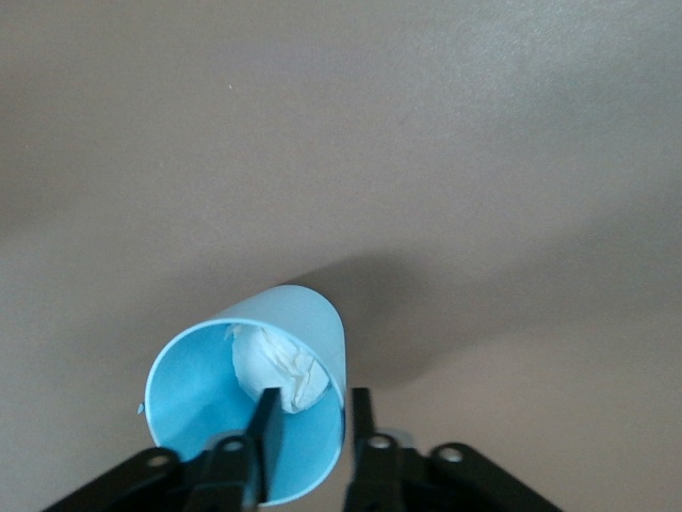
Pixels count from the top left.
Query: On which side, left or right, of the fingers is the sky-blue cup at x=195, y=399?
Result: left
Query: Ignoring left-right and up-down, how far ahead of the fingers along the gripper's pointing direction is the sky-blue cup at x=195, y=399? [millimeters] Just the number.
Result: 12
